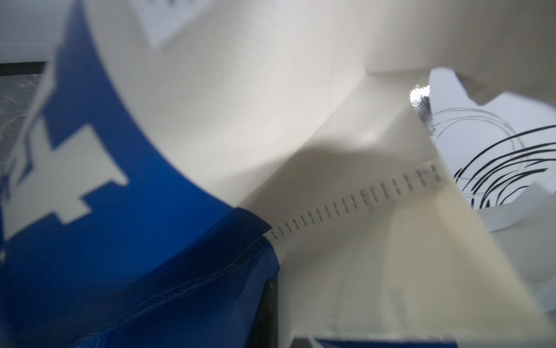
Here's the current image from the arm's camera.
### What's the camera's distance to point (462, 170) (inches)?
17.5 inches

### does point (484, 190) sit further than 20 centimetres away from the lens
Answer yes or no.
Yes

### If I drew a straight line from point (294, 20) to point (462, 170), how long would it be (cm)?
58.3 centimetres

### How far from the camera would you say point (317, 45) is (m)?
0.047 metres

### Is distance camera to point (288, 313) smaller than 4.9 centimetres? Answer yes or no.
No

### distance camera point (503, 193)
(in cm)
41.1 centimetres

